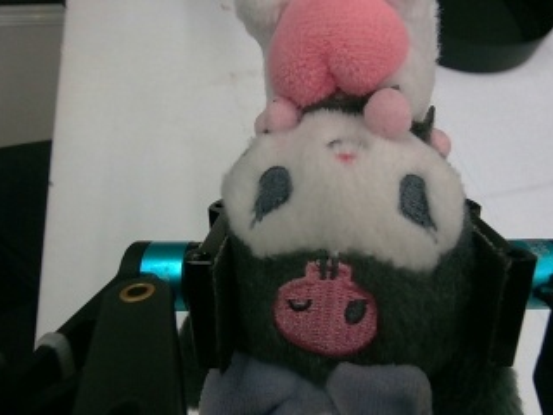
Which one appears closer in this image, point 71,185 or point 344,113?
point 344,113

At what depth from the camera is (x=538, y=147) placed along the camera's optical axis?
28.8cm

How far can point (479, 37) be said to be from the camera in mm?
348

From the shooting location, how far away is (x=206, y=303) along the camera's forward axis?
0.065 m

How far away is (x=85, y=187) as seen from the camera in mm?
271

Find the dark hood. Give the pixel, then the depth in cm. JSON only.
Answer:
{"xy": [413, 303], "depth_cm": 5.7}

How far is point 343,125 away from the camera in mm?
67

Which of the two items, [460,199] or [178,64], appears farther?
[178,64]

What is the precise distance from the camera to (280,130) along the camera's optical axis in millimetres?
72

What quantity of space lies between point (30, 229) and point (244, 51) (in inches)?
12.51

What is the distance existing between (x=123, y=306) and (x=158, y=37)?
338 millimetres

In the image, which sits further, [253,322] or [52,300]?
[52,300]

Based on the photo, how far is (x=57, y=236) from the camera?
10.00 inches

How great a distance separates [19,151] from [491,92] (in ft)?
1.824

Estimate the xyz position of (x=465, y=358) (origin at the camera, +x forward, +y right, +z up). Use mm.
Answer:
(66, 35, -28)

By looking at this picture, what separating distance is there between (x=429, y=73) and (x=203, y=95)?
26.3cm

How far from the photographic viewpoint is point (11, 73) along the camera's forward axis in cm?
124.4

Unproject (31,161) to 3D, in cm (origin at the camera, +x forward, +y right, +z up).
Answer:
(49.1, -30.7, 5.8)
